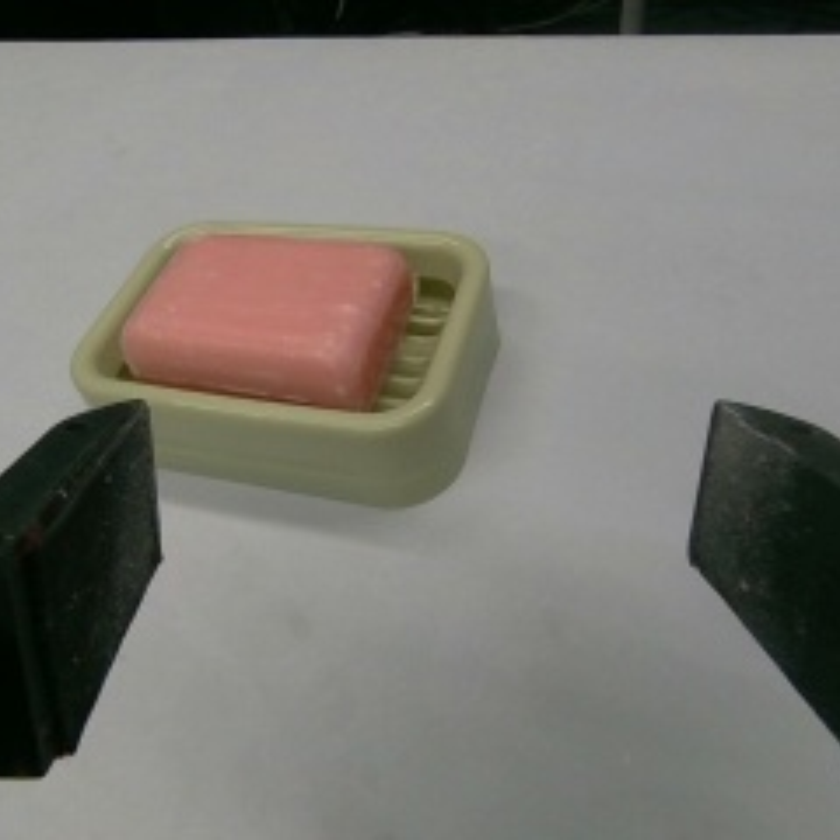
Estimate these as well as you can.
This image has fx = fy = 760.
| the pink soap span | 7.8 centimeters. |
